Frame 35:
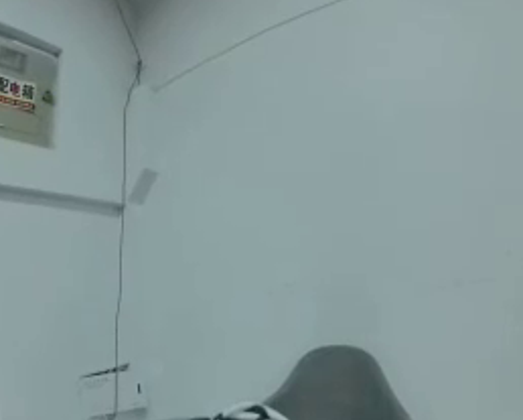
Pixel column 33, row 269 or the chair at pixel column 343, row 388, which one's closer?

chair at pixel column 343, row 388

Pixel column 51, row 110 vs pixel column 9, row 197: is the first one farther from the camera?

yes

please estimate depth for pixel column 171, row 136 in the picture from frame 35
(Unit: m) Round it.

1.49

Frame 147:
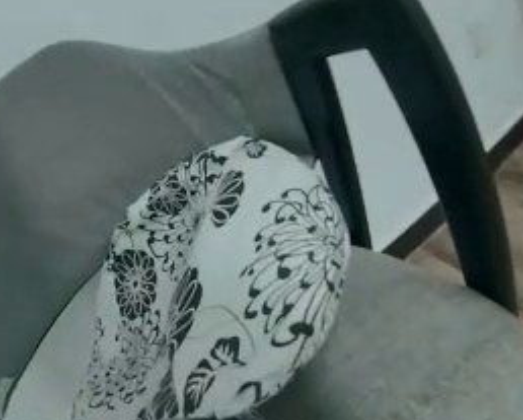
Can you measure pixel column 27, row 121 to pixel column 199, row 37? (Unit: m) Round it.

0.25

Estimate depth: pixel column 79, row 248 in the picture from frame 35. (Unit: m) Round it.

1.20

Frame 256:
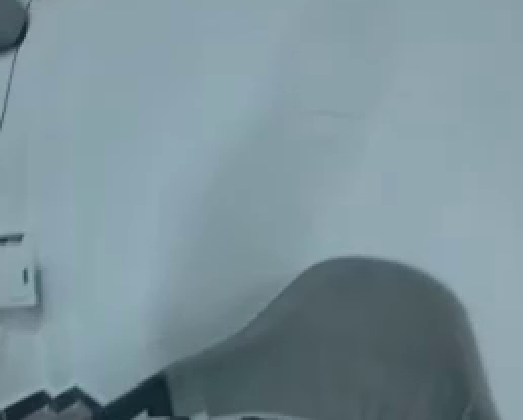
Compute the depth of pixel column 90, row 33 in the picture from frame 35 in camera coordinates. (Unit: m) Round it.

1.49

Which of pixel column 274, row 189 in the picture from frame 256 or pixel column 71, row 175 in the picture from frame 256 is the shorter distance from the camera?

pixel column 274, row 189 in the picture from frame 256

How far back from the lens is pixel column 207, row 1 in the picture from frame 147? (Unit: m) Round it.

0.40

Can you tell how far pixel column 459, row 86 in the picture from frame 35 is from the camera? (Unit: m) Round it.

0.97

